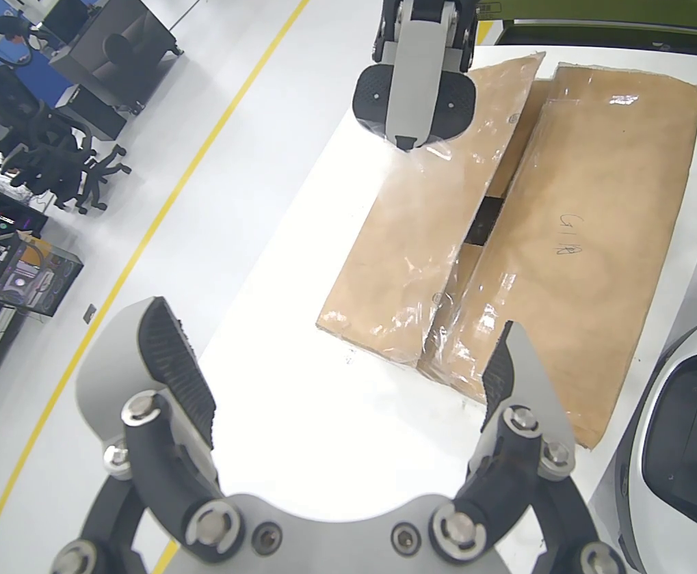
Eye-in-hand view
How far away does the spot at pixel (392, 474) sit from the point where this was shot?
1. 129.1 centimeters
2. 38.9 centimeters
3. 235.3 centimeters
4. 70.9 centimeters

2

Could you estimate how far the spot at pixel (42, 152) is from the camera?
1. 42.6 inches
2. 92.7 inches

2

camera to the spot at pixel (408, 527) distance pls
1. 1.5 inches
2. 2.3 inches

2

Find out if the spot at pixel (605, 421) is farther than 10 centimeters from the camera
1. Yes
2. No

1

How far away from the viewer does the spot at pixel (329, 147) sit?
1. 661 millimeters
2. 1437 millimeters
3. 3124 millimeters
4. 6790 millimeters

1

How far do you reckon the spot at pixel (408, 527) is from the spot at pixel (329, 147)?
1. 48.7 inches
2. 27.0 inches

2

